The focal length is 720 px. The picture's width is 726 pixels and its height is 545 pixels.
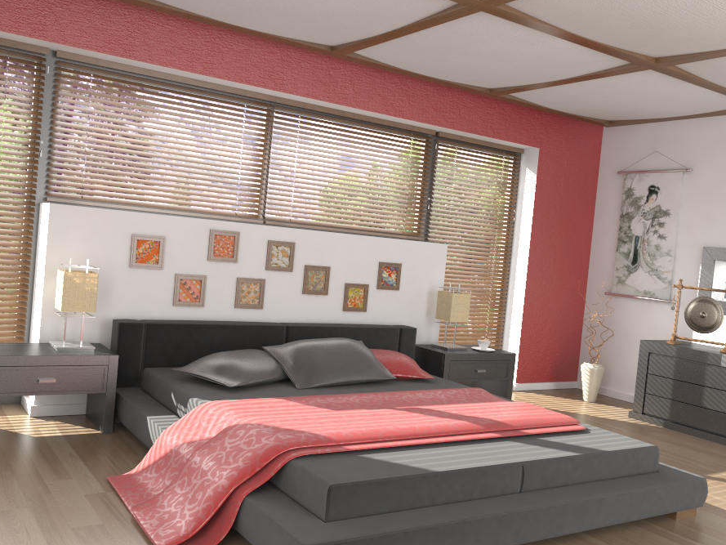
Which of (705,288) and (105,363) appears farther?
(705,288)

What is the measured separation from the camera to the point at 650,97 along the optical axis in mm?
5042

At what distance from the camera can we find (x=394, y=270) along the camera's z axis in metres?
5.36

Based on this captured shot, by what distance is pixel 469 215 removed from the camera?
6085mm

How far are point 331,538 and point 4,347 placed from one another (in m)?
2.34

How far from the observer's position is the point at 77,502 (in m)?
2.87

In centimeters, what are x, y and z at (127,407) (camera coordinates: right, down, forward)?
(-124, 71, 381)

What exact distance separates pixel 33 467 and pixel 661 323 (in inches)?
193

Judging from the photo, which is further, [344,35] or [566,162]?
[566,162]

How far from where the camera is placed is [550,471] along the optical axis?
304 centimetres

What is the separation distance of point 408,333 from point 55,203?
251cm

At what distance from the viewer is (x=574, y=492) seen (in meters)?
3.02

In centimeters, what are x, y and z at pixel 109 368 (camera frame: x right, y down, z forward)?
(-135, 51, 383)

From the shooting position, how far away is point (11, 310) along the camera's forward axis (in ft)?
13.8

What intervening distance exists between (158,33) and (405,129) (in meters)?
2.08

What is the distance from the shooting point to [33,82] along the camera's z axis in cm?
417

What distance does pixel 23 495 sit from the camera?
2.89 meters

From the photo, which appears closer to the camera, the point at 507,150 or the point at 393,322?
the point at 393,322

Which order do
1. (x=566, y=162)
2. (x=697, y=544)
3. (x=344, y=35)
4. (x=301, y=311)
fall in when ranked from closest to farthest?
1. (x=697, y=544)
2. (x=344, y=35)
3. (x=301, y=311)
4. (x=566, y=162)

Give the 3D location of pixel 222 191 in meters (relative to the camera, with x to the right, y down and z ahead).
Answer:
(-0.95, -0.54, 4.86)

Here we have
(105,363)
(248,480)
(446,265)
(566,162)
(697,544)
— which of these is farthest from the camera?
(566,162)

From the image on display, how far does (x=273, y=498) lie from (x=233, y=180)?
9.25ft

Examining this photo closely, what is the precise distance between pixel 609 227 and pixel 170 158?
3966 mm
